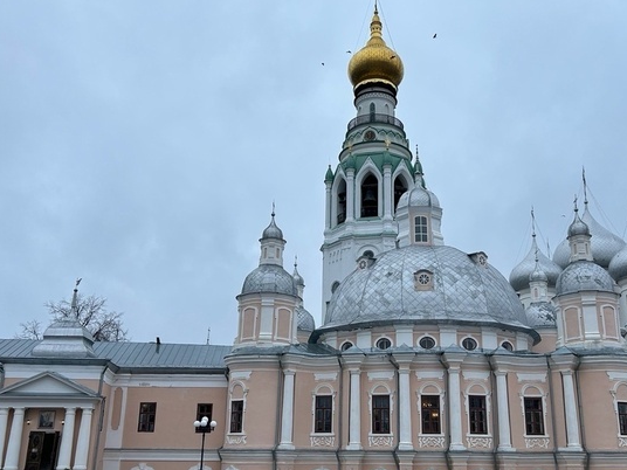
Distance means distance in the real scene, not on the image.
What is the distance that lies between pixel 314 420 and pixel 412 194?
16003 millimetres

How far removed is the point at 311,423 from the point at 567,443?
11784 millimetres

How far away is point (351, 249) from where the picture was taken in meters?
49.8

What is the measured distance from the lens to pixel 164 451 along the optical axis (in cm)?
3281

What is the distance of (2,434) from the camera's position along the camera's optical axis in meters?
30.4

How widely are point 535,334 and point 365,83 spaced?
30017 mm

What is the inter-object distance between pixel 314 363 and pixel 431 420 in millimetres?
6143

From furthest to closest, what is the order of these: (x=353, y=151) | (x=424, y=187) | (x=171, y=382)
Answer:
(x=353, y=151)
(x=424, y=187)
(x=171, y=382)

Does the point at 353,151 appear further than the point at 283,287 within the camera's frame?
Yes

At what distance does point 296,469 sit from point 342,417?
10.3ft

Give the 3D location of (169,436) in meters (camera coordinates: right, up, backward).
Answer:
(-7.33, -10.28, -33.18)

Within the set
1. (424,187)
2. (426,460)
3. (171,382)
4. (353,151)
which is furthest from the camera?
(353,151)

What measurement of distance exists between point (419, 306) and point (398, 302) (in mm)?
1143

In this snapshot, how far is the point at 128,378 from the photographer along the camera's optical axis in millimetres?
34128

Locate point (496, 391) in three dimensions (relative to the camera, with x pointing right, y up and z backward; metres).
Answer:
(8.64, -7.36, -30.04)

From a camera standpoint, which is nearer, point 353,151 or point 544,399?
point 544,399

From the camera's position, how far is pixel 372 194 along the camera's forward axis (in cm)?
5260

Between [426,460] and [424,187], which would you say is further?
[424,187]

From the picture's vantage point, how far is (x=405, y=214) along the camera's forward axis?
4057cm

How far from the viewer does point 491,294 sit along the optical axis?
34450mm

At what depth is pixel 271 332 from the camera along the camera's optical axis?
32338mm

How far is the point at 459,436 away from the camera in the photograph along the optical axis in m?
28.8

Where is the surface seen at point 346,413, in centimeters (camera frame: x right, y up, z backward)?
(158, -844, -3043)
